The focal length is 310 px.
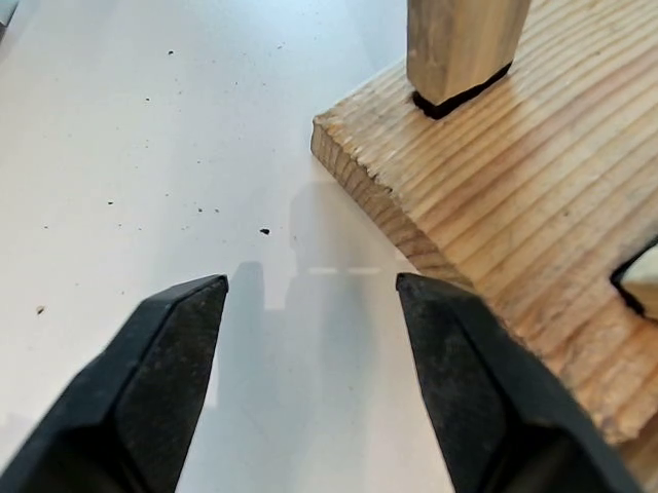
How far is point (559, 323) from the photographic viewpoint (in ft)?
0.304

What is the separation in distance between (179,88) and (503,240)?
15.6 cm

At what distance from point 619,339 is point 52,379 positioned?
0.598ft

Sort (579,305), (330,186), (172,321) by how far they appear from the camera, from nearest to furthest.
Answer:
(172,321)
(579,305)
(330,186)

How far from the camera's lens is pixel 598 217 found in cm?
10.1

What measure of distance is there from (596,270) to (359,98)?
10.0 centimetres

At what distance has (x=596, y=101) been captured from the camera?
11.5cm

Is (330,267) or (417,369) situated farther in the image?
(330,267)

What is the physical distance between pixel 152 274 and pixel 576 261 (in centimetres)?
14.7

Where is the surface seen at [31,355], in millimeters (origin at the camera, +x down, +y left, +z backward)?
(33, 105, -111)

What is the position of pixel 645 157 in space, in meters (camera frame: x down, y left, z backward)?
(-0.037, -0.112, -0.107)

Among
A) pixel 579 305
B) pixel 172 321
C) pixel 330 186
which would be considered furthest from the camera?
pixel 330 186

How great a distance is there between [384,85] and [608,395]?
0.411 feet

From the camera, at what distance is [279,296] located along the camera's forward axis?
0.118 m

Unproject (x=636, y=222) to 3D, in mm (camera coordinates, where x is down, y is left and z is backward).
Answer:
(-14, -101, -100)

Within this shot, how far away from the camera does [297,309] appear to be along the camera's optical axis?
116 mm

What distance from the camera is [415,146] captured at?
113mm

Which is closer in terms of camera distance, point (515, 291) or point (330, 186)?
point (515, 291)

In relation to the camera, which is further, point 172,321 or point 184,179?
point 184,179

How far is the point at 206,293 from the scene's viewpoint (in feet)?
0.277

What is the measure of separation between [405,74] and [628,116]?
8.3cm

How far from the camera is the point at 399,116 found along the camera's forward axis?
0.117m

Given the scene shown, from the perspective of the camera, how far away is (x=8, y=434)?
0.102 m
